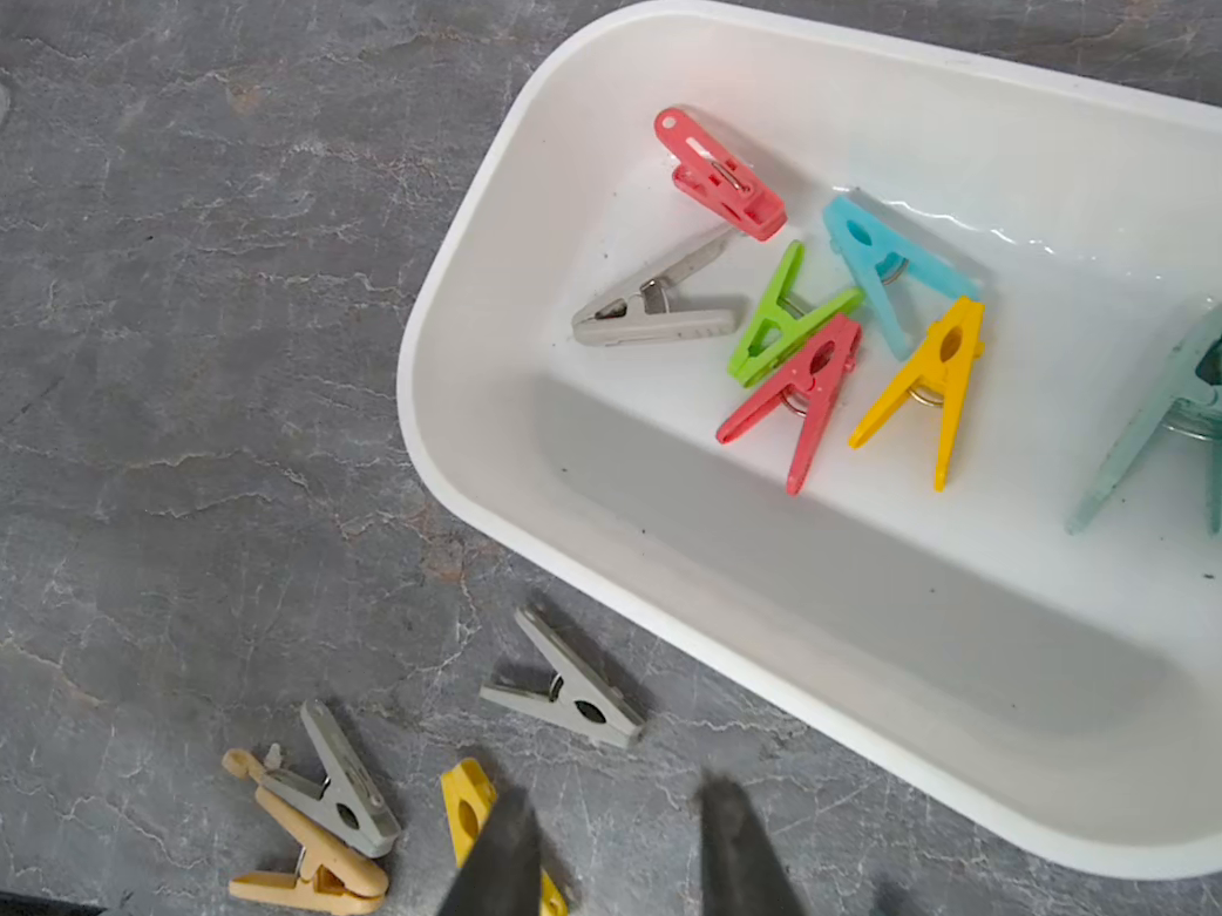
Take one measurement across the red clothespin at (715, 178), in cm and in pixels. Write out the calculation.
True span ≈ 5.6 cm
Endpoints: (655, 126), (776, 232)
Span in pixels = √((776 − 655)² + (232 − 126)²) = 161 px
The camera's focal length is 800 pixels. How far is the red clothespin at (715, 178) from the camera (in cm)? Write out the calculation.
Distance = focal length × true span ÷ span in pixels = 800 × 5.6 ÷ 161 = 27.8 cm
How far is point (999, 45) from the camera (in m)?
0.278
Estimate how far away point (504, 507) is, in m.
0.237
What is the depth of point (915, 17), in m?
0.292
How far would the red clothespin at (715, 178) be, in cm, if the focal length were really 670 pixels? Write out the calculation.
Distance = focal length × true span ÷ span in pixels = 670 × 5.6 ÷ 161 = 23.3 cm
